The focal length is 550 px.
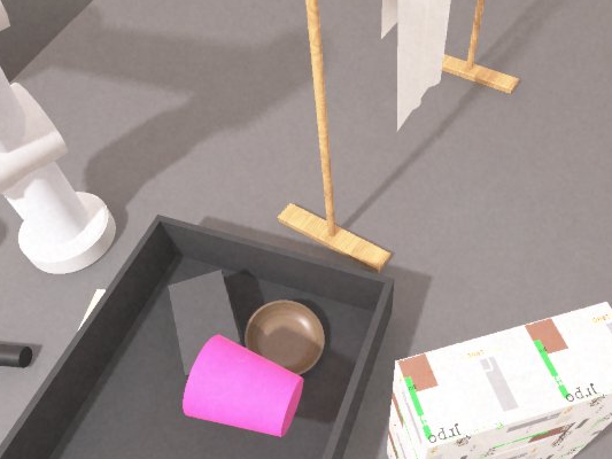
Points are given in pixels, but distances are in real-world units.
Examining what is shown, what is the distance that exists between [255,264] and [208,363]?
189mm

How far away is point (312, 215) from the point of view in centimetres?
74.7

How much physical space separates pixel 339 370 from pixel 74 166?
0.53 meters

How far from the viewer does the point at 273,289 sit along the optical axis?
68.8 centimetres

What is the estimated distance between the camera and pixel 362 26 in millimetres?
1021

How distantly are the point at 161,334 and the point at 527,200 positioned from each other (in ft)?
1.67

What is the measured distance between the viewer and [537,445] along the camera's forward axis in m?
0.43

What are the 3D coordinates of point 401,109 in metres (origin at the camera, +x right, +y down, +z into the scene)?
(0.119, -0.150, 0.693)

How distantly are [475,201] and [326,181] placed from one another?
9.36 inches

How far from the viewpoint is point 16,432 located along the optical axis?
533 millimetres

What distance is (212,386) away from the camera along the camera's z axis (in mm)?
497

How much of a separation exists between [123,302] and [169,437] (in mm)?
163

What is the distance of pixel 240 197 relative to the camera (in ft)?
2.60

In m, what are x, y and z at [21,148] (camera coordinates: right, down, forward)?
(-0.303, -0.086, 0.602)

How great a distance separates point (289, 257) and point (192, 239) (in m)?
0.13

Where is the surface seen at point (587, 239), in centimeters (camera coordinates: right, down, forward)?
(36.0, 1.2, 69.7)

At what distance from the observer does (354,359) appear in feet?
2.04

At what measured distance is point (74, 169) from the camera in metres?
0.86
